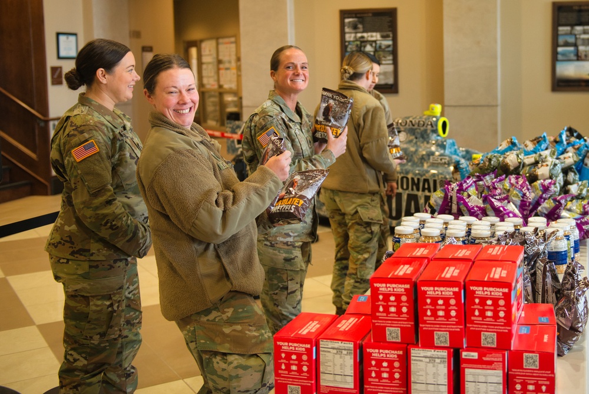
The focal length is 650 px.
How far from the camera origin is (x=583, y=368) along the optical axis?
82.5 inches

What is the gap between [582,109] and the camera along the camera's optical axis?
8.43 m

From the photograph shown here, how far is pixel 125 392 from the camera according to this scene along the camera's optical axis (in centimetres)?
308

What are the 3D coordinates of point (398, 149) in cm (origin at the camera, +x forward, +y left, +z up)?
(440, -70, 32)

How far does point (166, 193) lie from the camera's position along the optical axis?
2.04 m

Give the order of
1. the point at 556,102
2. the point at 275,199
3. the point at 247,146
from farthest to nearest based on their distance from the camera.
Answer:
the point at 556,102
the point at 247,146
the point at 275,199

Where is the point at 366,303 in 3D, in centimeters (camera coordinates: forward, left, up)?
(217, -24, -35)

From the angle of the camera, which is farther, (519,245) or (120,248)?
(120,248)

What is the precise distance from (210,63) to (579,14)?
9548 millimetres

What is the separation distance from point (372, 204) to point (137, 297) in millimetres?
1777

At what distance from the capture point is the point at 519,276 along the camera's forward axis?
196 cm

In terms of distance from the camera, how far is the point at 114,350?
118 inches

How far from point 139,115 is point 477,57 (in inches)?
291

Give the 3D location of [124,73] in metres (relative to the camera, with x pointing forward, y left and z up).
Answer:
(2.92, 0.76, 0.55)

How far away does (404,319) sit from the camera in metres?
1.78

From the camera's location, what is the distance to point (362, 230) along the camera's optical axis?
4250 millimetres

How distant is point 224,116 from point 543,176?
12774 millimetres

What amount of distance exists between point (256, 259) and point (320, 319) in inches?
14.0

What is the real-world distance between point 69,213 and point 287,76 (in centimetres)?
128

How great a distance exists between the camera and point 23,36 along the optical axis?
1020 cm

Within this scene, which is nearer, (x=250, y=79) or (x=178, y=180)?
(x=178, y=180)

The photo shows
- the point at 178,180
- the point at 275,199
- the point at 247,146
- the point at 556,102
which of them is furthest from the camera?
the point at 556,102

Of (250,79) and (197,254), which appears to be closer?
(197,254)
